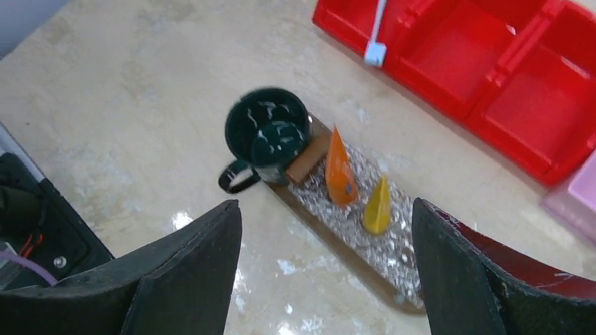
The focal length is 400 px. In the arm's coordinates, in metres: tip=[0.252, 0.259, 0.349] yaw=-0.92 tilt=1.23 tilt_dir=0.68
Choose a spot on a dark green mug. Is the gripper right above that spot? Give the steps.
Dark green mug: at (268, 125)
Going straight down, the gripper lands at: (356, 273)
Gap right in the picture ≈ -0.100 m
Gap up in the picture ≈ 0.169 m
Picture right, in the arm's axes = (cos(yaw), sin(yaw)) = (cos(-0.92), sin(-0.92)) = (0.606, -0.796)
Picture up, in the arm's axes = (-sin(yaw), cos(yaw)) = (0.796, 0.606)
Move = gap right * picture right + gap up * picture up = -0.100 * (0.606, -0.796) + 0.169 * (0.796, 0.606) = (0.074, 0.182) m
New position = tip + move = (0.252, 0.259) + (0.074, 0.182) = (0.326, 0.441) m
Length of the move = sqrt(0.074^2 + 0.182^2) = 0.196 m
Lined up (within 0.02 m)? 0.196 >= 0.02, so no
